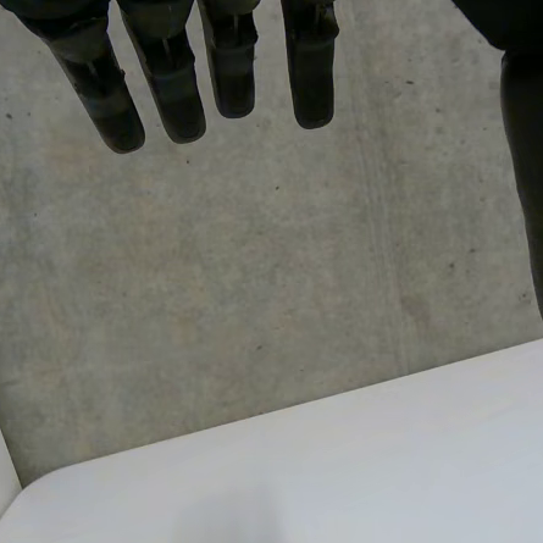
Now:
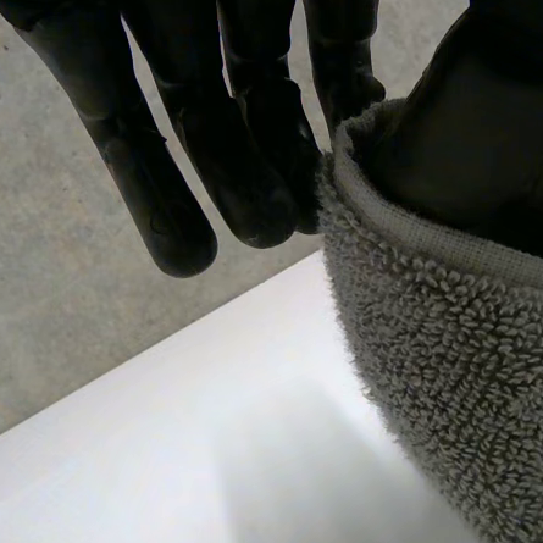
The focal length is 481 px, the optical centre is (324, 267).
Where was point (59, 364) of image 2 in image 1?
[139, 418]
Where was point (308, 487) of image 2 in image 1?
out of view
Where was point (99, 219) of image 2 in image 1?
[212, 307]
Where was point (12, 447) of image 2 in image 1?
[82, 482]
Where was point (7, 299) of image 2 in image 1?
[120, 353]
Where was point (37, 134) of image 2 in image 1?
[187, 230]
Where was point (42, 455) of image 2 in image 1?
[106, 503]
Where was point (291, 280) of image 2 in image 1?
[356, 403]
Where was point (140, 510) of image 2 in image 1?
out of view
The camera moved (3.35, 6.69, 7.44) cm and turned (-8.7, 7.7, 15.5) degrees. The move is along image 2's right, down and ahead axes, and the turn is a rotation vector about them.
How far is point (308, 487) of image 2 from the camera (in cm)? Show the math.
Same point in image 1: out of view, so can't triangulate
Depth: about 31.1 cm
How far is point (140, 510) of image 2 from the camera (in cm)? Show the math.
Same point in image 1: out of view, so can't triangulate
Depth: about 35.0 cm
